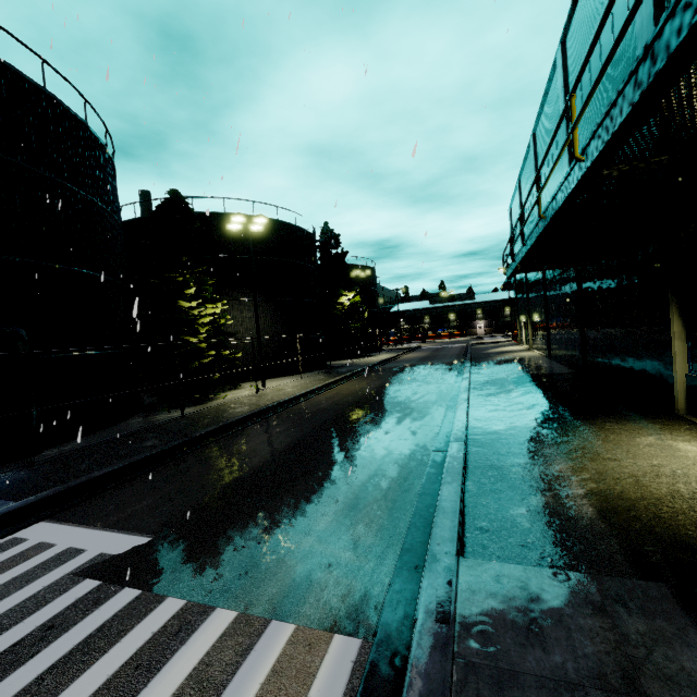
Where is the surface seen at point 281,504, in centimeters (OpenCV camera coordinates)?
(-118, 276, 615)

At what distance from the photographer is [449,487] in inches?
220

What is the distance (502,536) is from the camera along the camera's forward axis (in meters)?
5.00

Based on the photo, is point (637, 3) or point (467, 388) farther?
point (467, 388)

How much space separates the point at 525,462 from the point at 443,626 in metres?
5.41

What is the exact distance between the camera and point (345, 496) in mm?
6258

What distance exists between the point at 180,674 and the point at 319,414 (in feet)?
33.0

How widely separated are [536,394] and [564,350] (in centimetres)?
923

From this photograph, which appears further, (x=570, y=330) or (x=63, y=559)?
(x=570, y=330)

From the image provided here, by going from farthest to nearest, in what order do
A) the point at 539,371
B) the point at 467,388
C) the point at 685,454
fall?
1. the point at 539,371
2. the point at 467,388
3. the point at 685,454

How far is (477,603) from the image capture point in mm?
3250

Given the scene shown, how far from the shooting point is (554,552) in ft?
14.9

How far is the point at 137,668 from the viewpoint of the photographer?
3201mm

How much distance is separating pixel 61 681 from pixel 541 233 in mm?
10820

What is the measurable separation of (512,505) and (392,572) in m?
2.73

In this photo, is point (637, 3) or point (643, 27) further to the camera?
point (643, 27)

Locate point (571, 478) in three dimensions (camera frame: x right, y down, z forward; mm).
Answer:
(4047, 2365, 6332)

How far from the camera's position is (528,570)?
3627 mm

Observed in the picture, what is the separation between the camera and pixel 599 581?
339cm

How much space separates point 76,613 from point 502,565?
479 cm

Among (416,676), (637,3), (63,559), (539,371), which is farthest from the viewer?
(539,371)

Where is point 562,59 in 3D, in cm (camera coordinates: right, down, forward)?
(966, -1305, 1573)

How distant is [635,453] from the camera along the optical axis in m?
6.70
